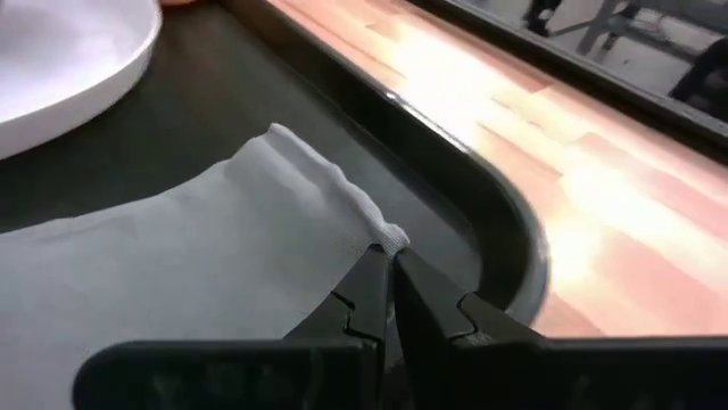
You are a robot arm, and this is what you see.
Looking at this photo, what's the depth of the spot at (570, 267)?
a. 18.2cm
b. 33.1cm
a
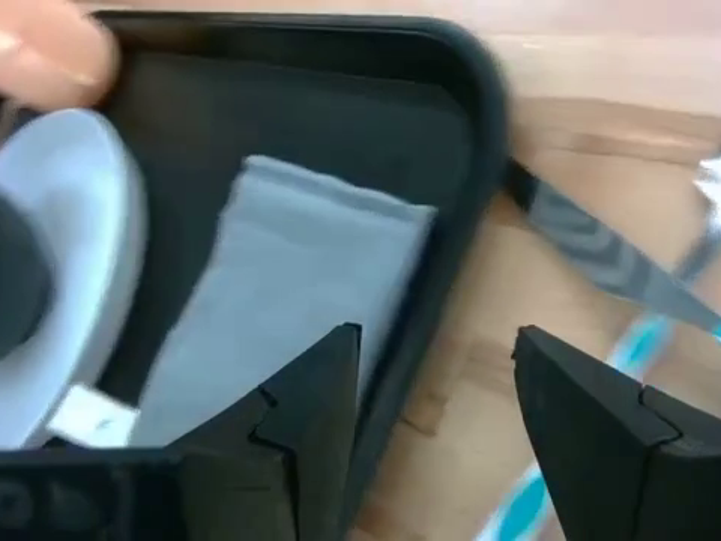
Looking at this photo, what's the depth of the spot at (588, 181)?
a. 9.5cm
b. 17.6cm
b
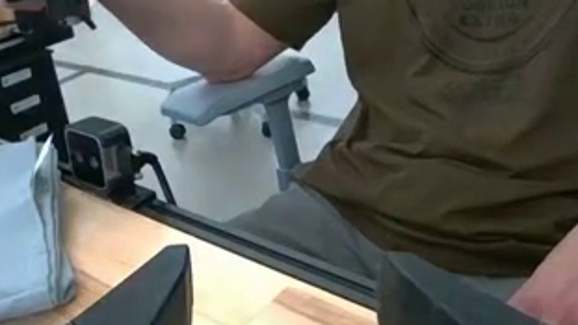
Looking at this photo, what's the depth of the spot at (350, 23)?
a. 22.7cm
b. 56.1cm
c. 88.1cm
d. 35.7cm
b
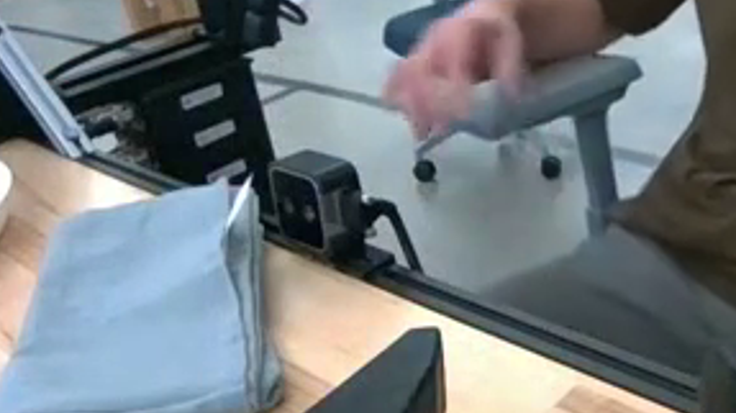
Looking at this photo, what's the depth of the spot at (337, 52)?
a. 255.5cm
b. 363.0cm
b
